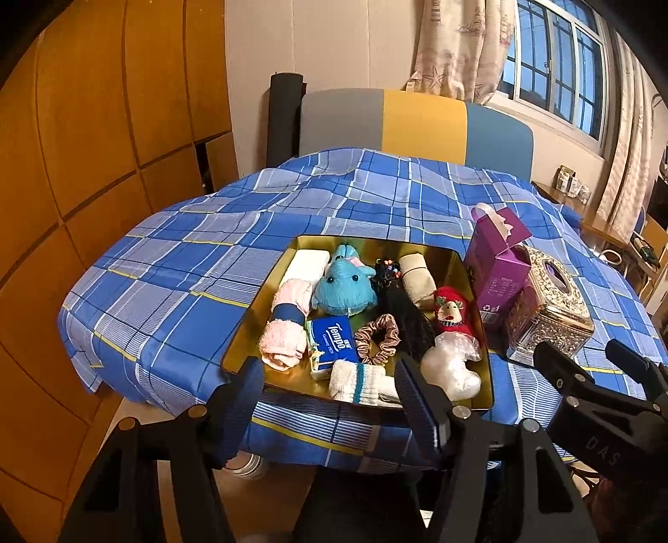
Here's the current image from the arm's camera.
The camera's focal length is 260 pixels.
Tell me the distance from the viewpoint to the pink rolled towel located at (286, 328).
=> About 28.9cm
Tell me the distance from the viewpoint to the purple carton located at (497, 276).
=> About 26.1cm
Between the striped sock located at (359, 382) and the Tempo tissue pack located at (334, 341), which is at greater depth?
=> The Tempo tissue pack
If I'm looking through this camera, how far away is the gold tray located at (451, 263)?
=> About 39.3cm
